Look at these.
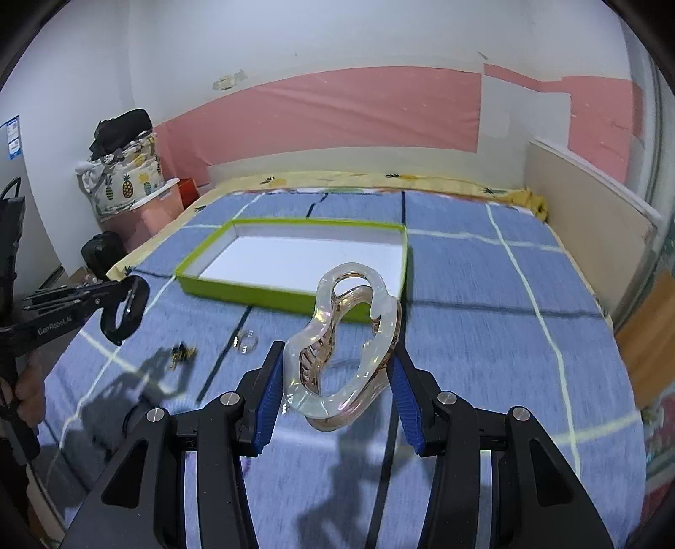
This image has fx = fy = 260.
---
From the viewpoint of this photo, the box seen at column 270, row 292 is 10.2 inches away.
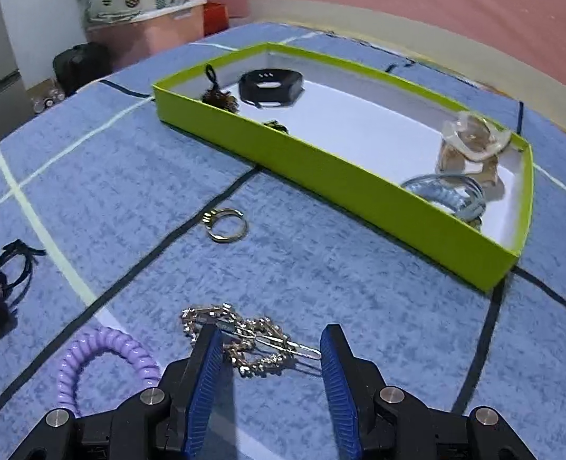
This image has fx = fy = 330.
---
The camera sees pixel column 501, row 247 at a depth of 5.0 inches.
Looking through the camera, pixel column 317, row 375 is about 4.8 inches away.
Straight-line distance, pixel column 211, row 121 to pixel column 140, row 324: 5.5 inches.
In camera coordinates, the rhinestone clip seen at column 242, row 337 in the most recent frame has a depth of 5.1 inches.
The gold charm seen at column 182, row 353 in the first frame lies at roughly 8.8 inches from the camera.
